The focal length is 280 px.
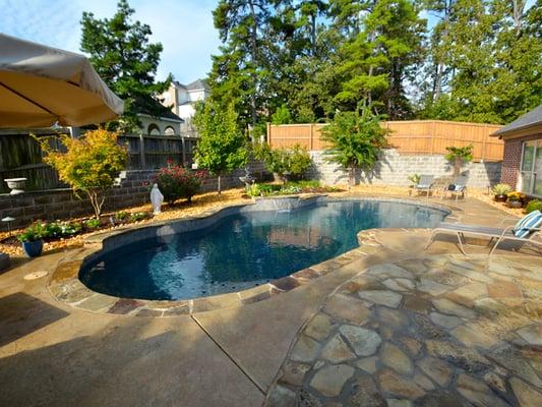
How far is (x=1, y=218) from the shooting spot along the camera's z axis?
582 cm

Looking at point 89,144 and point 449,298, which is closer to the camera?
point 449,298

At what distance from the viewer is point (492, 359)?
211 centimetres

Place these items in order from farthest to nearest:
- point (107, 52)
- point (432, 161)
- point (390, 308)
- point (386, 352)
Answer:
1. point (107, 52)
2. point (432, 161)
3. point (390, 308)
4. point (386, 352)

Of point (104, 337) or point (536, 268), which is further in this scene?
point (536, 268)

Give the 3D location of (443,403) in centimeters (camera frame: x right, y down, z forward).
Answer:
(110, 128, 175)

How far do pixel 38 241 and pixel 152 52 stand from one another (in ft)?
53.4

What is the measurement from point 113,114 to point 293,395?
9.98ft

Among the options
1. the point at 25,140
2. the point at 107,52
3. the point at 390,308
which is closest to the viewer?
the point at 390,308

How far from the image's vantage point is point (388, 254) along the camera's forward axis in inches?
175

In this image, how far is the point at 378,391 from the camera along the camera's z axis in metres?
1.86

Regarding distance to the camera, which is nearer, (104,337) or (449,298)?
(104,337)

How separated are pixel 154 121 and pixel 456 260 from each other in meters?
21.2

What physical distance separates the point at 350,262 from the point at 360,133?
987 centimetres

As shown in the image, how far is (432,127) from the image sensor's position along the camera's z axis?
1353cm

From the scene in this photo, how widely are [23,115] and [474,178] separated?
632 inches

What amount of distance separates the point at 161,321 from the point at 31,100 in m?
2.51

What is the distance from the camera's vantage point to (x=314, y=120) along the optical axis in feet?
62.8

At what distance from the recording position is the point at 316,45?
72.5ft

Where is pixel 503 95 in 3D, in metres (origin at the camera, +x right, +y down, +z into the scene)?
(14.01, -6.52, 16.48)

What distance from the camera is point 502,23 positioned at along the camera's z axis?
57.3 feet

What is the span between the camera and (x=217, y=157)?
31.3 ft

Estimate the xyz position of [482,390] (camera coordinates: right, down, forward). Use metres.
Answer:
(1.42, 1.26, 1.84)
